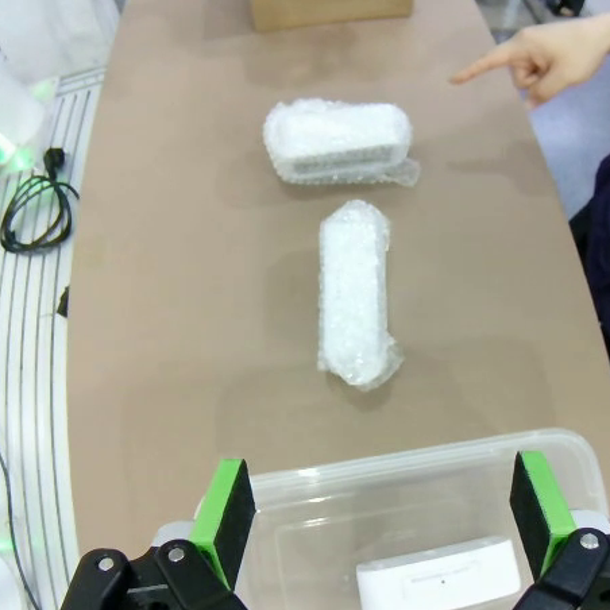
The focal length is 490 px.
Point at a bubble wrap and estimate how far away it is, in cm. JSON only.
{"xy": [361, 351], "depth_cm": 41.0}
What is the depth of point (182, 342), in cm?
49.0
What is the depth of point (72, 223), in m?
0.671
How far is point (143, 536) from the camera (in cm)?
42.8
